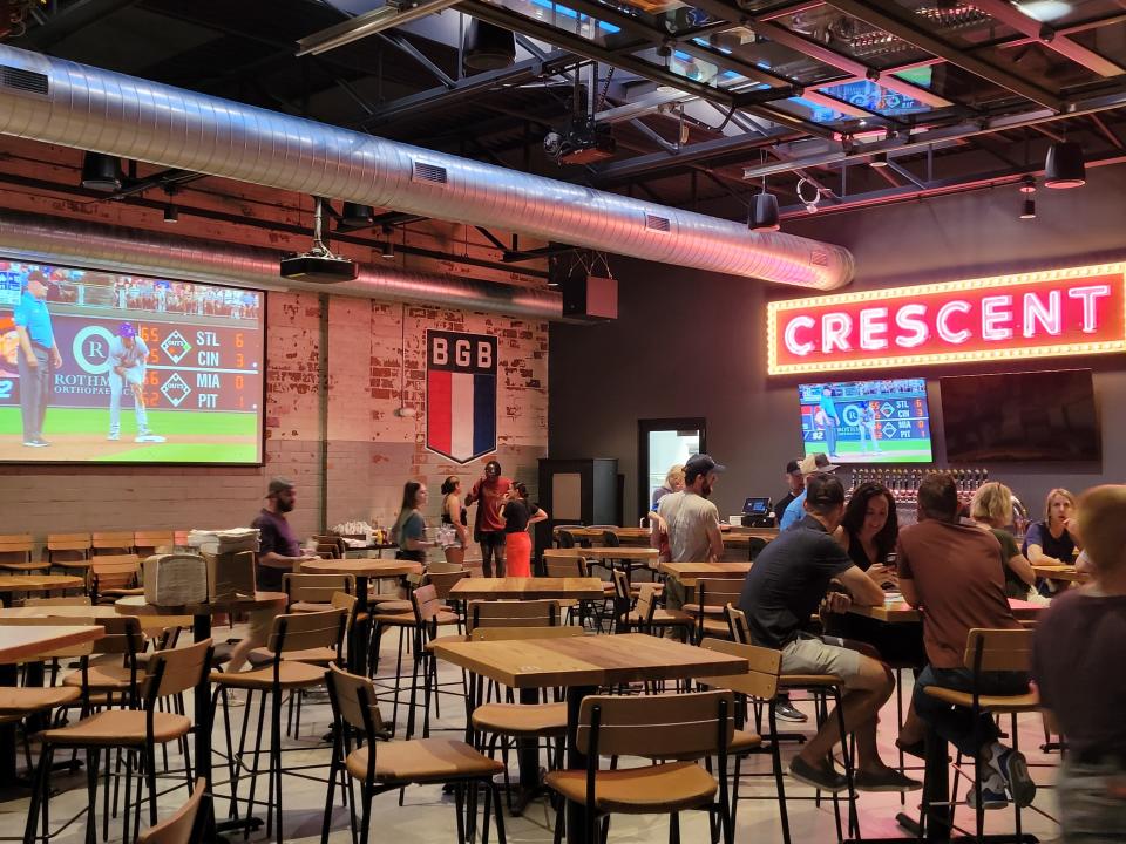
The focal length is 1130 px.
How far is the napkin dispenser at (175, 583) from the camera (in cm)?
493.0
